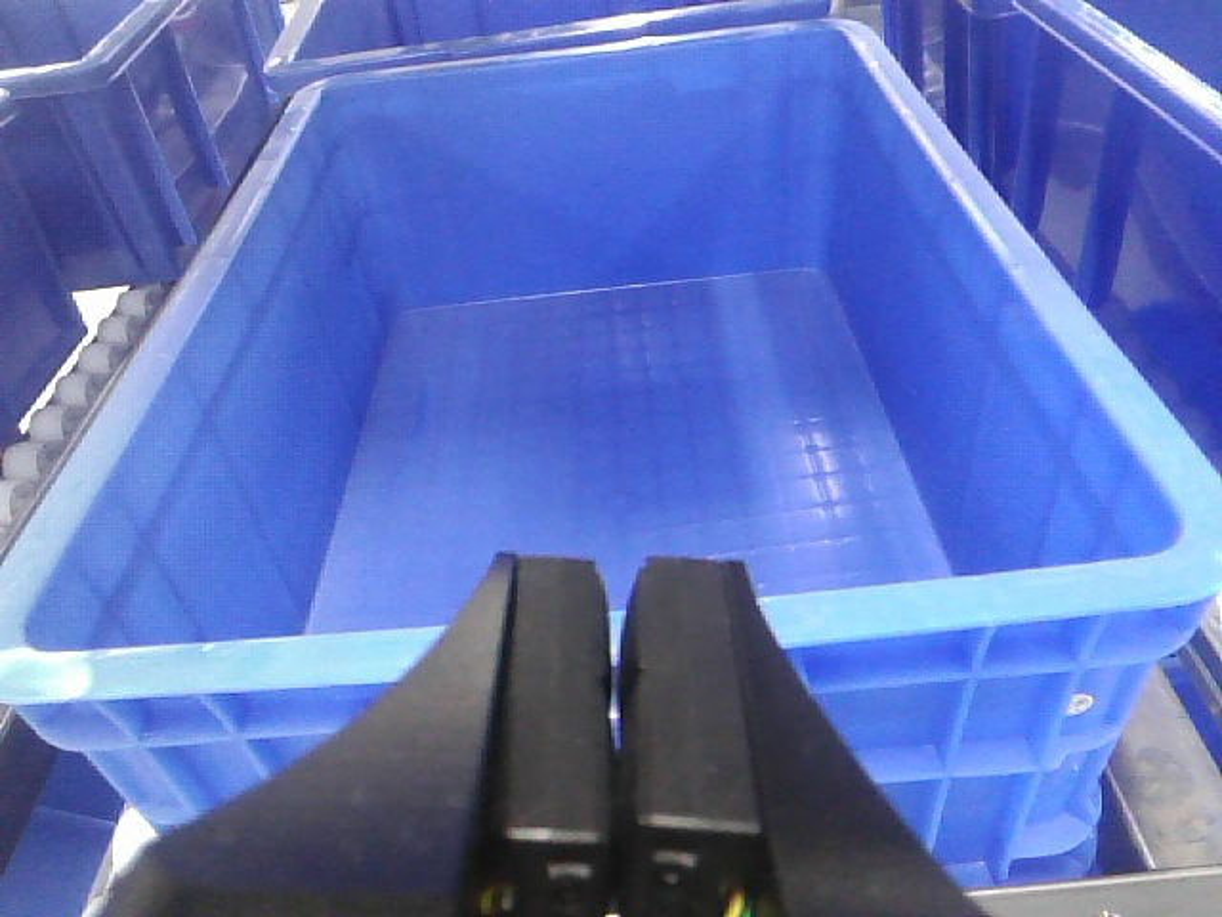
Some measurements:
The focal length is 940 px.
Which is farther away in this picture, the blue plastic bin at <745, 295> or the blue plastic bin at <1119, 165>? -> The blue plastic bin at <745, 295>.
